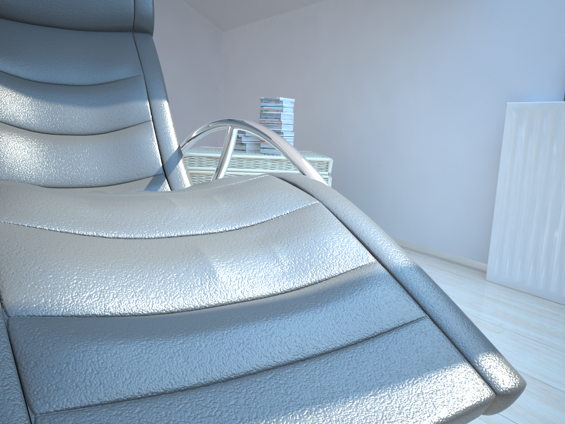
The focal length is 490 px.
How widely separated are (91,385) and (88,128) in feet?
4.16

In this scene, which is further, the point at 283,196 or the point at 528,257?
the point at 528,257

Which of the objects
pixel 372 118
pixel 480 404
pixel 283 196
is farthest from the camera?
pixel 372 118

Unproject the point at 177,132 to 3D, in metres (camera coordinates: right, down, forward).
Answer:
(-0.96, -0.73, 4.49)

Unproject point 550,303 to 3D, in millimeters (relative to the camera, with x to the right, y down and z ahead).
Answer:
(1082, 368, 1972)

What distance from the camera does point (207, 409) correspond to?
18.9 inches

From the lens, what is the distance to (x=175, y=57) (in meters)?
4.37

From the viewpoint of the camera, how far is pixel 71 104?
1.57 metres

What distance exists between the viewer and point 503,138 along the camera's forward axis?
2.13m

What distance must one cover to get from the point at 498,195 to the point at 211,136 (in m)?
3.07

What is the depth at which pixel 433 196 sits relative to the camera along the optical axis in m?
2.62

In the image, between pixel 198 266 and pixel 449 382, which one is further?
pixel 198 266

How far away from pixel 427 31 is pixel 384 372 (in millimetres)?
2405

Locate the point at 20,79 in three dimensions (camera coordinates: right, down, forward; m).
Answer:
(-0.82, -0.41, 1.52)

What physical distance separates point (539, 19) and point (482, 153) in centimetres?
62

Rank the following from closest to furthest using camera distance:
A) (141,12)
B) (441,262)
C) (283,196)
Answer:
(283,196)
(141,12)
(441,262)

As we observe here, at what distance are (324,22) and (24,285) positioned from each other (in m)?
3.14

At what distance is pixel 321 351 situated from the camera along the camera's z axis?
60 centimetres

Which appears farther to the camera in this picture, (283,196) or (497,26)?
(497,26)

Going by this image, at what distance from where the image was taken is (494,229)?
2192 mm

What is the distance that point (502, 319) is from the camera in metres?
1.77

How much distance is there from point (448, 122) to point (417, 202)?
0.46 m

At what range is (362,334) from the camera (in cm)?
63
